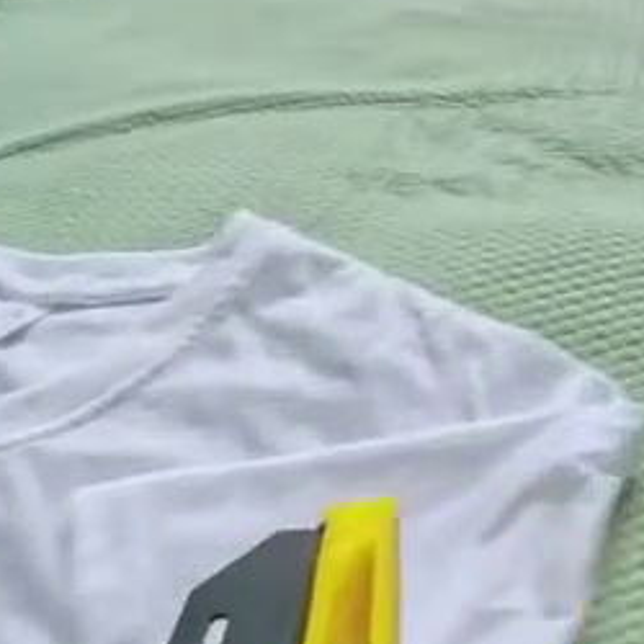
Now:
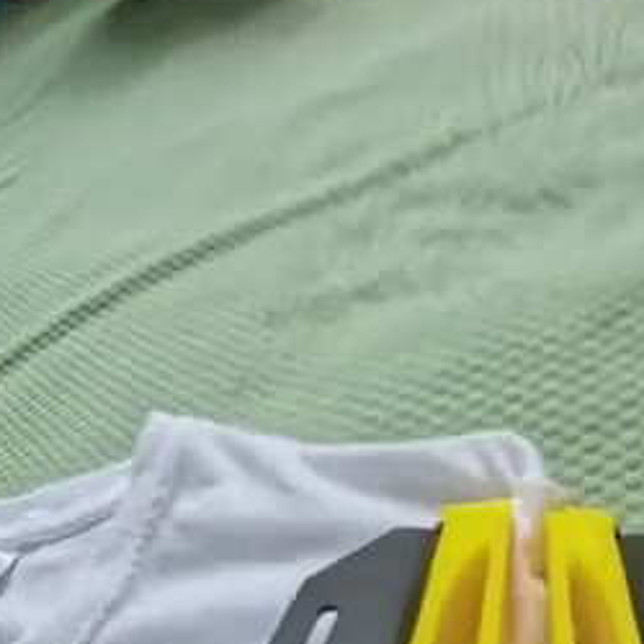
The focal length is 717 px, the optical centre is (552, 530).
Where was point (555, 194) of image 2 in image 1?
[619, 162]
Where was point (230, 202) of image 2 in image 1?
[315, 70]
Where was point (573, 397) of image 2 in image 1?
[622, 315]
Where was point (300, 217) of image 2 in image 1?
[385, 105]
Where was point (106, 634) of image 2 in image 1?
[144, 394]
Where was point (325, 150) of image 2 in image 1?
[415, 58]
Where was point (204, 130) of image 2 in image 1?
[294, 1]
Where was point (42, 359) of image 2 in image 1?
[96, 147]
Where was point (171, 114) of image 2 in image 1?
out of view
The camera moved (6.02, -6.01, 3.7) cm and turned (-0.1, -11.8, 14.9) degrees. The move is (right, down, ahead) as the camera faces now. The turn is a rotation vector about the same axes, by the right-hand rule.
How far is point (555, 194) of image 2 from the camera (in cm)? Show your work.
In image 1: (619, 162)
Lens distortion: too large to triangulate
Depth by eye ≈ 34.2 cm
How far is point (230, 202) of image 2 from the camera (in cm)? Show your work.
In image 1: (315, 70)
Lens distortion: too large to triangulate
Depth by eye ≈ 41.0 cm
